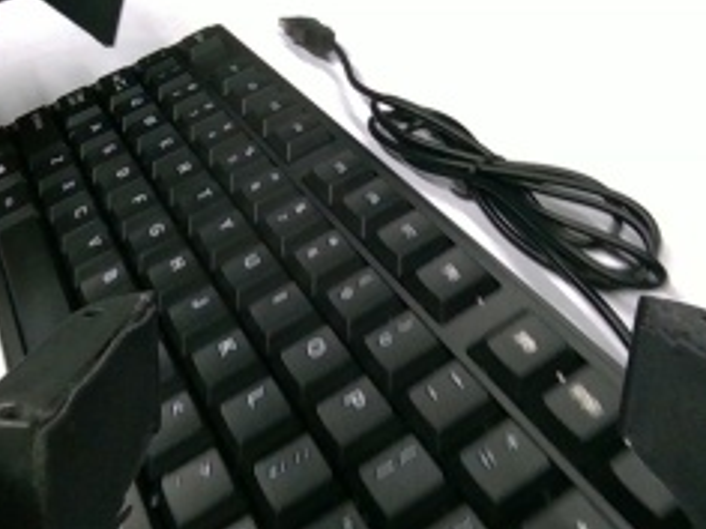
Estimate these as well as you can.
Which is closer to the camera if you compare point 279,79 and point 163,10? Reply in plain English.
The nearer one is point 279,79.

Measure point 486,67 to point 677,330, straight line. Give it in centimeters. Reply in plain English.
Just about 20.8 centimeters.

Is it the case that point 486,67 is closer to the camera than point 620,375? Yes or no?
no

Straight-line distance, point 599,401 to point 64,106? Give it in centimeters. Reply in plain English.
Somewhere around 24.0 centimeters.

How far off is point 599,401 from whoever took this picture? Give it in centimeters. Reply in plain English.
Maybe 13.7 centimeters.

